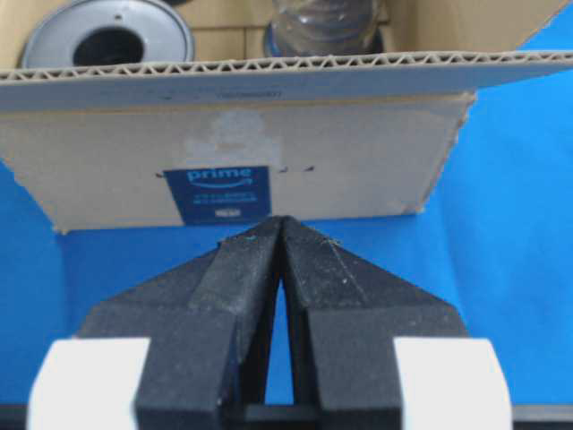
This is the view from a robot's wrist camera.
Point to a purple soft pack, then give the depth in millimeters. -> This photo doesn't show any purple soft pack.
